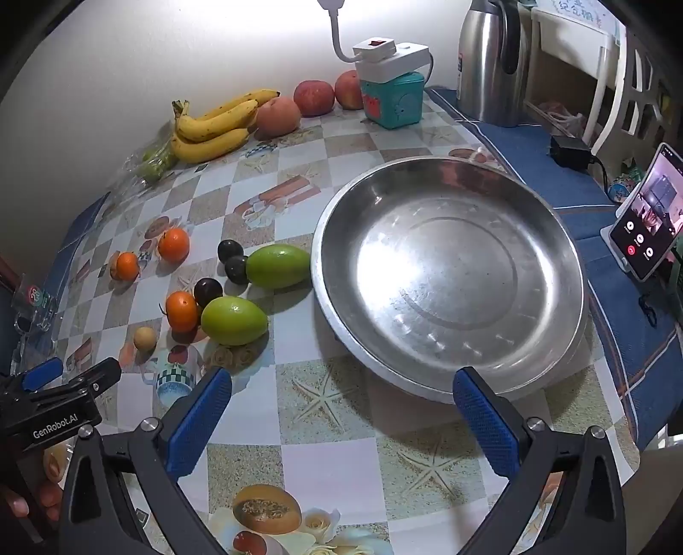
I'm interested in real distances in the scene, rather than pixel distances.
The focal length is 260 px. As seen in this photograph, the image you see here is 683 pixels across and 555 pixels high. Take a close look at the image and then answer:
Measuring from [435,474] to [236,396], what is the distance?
15.6 cm

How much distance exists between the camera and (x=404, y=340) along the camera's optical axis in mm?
185

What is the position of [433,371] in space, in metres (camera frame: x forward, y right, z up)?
(0.166, 0.064, -0.053)

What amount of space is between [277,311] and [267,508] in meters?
0.16

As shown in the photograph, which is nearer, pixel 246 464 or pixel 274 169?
pixel 246 464

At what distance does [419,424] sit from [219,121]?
1.589ft

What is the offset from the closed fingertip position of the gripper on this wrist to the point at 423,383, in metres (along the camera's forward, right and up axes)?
(0.015, 0.048, -0.017)

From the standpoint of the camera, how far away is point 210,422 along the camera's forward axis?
3.23 inches

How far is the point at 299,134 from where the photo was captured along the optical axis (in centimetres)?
35.5

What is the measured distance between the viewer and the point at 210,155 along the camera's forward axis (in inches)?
14.20

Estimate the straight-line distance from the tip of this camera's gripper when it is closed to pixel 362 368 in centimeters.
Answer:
5.6

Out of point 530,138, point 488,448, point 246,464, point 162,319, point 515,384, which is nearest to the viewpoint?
point 488,448

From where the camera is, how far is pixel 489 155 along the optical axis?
27.3 centimetres

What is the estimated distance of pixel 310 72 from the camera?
0.37 m

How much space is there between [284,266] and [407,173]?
0.509 ft

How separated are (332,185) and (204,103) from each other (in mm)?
400

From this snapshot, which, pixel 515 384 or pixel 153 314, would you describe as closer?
pixel 515 384

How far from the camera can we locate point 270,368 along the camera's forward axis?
19.0 cm

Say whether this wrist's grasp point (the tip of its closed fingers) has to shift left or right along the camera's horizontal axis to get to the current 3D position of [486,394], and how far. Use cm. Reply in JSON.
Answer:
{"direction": "right", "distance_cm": 5.2}

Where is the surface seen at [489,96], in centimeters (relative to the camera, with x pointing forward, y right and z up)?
(28.7, 24.8, 32.7)

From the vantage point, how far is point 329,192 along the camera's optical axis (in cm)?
27.2

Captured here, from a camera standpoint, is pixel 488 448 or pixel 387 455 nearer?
pixel 488 448

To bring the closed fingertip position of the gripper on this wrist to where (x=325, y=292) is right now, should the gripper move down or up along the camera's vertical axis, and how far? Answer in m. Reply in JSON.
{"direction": "up", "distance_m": 0.037}

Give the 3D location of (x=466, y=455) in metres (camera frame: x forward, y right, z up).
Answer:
(0.136, 0.085, -0.108)

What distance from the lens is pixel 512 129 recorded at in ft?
1.02

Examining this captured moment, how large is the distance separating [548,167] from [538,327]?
27.2 centimetres

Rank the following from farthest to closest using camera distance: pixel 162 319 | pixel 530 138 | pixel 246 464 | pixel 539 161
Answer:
pixel 530 138, pixel 539 161, pixel 162 319, pixel 246 464
